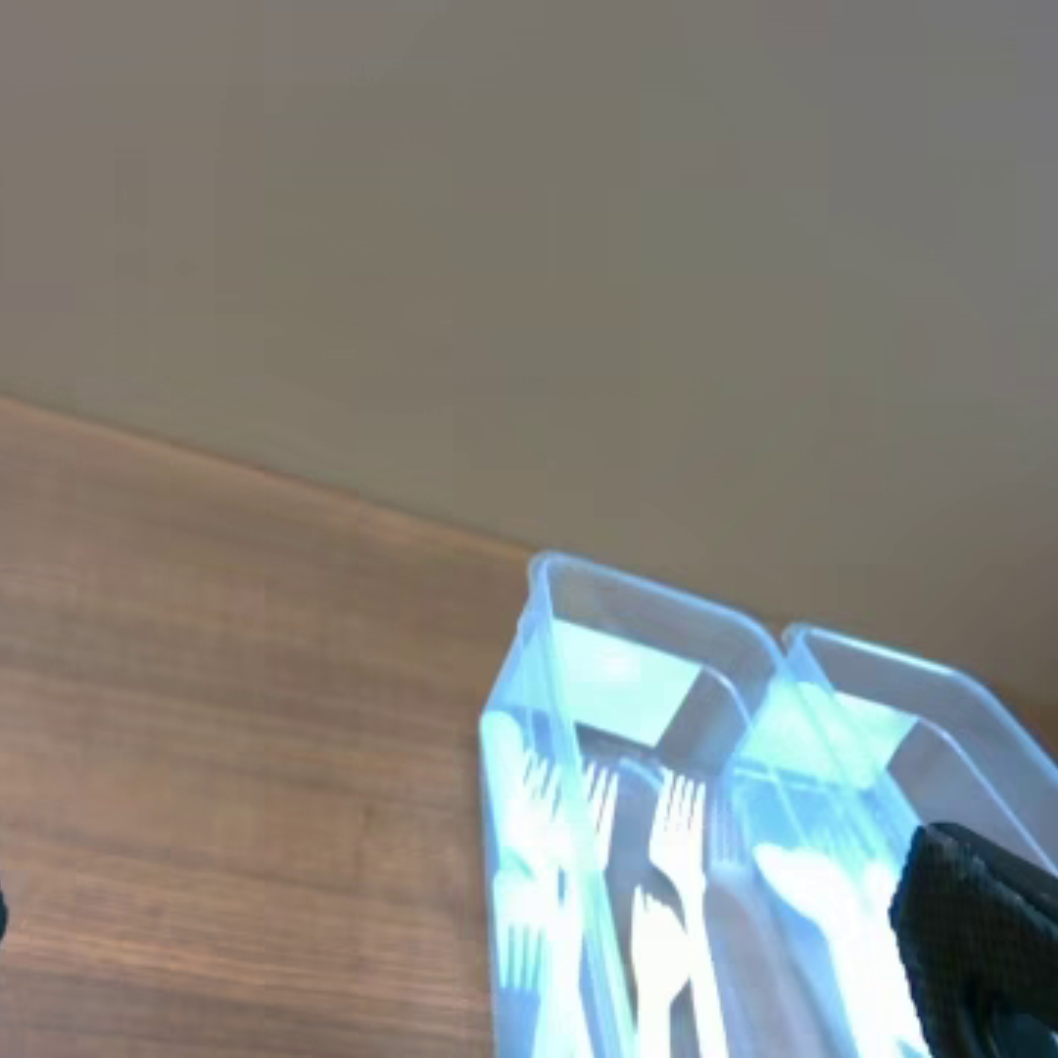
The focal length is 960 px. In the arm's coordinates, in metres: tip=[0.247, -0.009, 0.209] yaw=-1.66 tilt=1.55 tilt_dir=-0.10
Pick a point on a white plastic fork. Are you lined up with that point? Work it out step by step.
White plastic fork: pixel (677, 827)
Spot straight below the gripper: below the picture
Error right in the picture ≈ 0.204 m
Error up in the picture ≈ 0.286 m
Picture right, in the arm's axes = (cos(yaw), sin(yaw)) = (cos(-1.66), sin(-1.66)) = (-0.089, -0.996)
Picture up, in the arm's axes = (-sin(yaw), cos(yaw)) = (0.996, -0.089)
Move = error right × picture right + error up × picture up = 0.204 × (-0.089, -0.996) + 0.286 × (0.996, -0.089) = (0.267, -0.229) m
New position = tip + move = (0.247, -0.009) + (0.267, -0.229) = (0.514, -0.238) m
Distance to move = √(0.267² + (-0.229)²) = 0.352 m
Lined up (within 0.02 m)? 0.352 ≥ 0.02, so no
